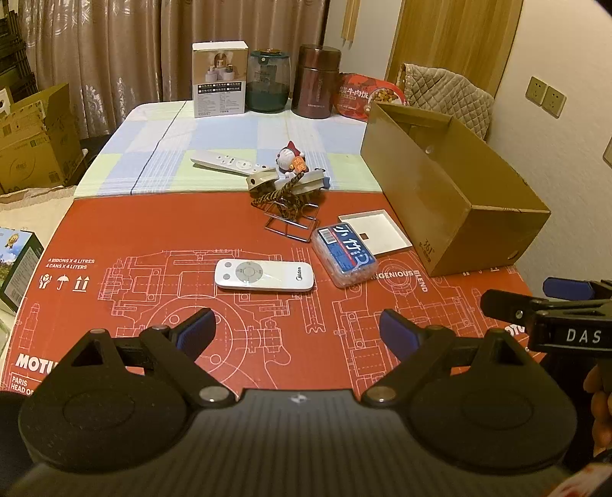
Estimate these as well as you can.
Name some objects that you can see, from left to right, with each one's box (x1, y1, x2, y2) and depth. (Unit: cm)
- white remote control: [191, 151, 274, 176]; 48.8 cm
- white product box: [192, 41, 248, 118]; 57.1 cm
- white remote control: [214, 259, 314, 292]; 33.0 cm
- dark green glass jar: [246, 49, 291, 113]; 65.4 cm
- small cartoon figurine: [276, 141, 309, 178]; 48.6 cm
- brown metal canister: [291, 44, 341, 119]; 63.9 cm
- clear plastic box: [312, 223, 378, 288]; 34.4 cm
- red food package: [335, 73, 406, 121]; 70.7 cm
- white square tray: [339, 210, 412, 256]; 42.8 cm
- brown cardboard box: [361, 104, 550, 276]; 30.0 cm
- beige quilted chair cover: [397, 63, 494, 139]; 74.9 cm

